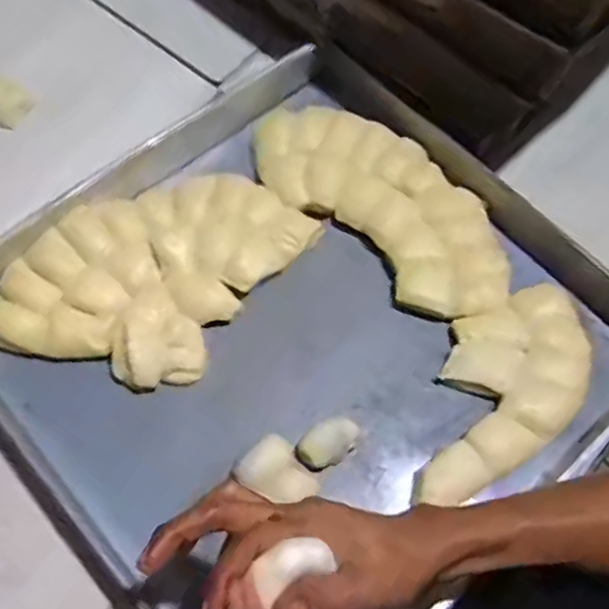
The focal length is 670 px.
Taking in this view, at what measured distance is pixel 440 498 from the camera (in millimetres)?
522

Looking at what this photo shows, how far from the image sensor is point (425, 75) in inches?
25.23

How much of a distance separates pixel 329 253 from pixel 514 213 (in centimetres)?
17.0

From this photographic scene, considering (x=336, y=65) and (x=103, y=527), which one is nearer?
(x=103, y=527)

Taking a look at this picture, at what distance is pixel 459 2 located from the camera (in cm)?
56.2

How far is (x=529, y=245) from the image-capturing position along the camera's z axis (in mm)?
624

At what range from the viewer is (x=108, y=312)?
1.886 feet

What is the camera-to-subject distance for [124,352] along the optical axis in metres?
0.561

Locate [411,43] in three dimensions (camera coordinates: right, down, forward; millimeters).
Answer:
(96, -234, 623)

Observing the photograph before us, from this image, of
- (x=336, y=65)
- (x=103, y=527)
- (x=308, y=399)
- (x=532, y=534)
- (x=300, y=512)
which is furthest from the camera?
(x=336, y=65)

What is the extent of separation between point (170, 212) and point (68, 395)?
18.9cm

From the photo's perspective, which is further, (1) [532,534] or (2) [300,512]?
(1) [532,534]

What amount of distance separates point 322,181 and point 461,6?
0.187m

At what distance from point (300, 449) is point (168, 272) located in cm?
19.5

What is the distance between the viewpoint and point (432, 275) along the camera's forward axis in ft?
1.984

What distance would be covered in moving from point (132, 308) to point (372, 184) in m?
0.252

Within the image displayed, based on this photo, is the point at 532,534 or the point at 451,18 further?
the point at 451,18

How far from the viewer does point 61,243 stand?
60.2cm

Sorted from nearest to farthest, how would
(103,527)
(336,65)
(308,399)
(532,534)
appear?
(532,534) < (103,527) < (308,399) < (336,65)

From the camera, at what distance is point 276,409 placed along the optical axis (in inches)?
22.18

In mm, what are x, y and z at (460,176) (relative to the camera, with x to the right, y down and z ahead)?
(148, -120, 647)

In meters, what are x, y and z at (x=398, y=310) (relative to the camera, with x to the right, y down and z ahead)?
(0.085, 0.006, 0.605)

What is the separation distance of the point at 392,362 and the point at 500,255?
14.8 centimetres
